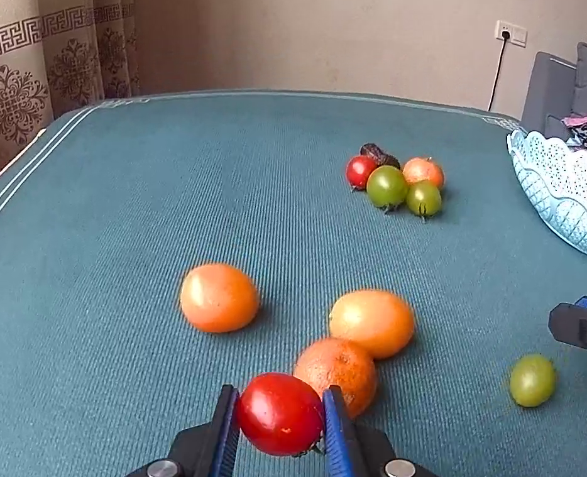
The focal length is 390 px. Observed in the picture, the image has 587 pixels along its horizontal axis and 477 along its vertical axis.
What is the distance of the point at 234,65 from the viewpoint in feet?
4.637

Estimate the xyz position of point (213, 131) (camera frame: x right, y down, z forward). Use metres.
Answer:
(-0.091, -0.127, 0.433)

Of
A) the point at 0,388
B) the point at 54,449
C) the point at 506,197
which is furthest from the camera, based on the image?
the point at 506,197

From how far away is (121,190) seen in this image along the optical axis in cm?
31.8

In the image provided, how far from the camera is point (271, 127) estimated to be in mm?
451

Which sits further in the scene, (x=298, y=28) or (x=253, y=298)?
(x=298, y=28)

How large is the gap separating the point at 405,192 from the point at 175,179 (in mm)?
199

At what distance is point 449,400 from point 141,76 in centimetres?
156.3

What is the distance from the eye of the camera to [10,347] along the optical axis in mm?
180

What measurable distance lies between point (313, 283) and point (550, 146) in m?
0.368

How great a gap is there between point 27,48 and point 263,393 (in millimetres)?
691

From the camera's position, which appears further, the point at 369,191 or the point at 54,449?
the point at 369,191

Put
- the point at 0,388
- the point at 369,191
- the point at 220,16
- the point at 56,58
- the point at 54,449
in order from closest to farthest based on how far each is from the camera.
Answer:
1. the point at 54,449
2. the point at 0,388
3. the point at 369,191
4. the point at 56,58
5. the point at 220,16

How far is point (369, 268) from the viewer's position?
0.261m

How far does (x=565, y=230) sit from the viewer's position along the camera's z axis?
28.9 cm

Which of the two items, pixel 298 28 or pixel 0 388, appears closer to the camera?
pixel 0 388

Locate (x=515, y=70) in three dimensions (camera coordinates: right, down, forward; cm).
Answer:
(103.2, -83.2, 148.6)

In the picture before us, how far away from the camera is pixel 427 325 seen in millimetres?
224

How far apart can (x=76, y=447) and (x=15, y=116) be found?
24.40 inches

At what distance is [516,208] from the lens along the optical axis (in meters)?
0.355

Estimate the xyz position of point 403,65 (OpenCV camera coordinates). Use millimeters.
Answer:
(457, -743, 1473)

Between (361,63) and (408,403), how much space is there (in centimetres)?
153.1

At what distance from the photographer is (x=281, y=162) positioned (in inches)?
14.81
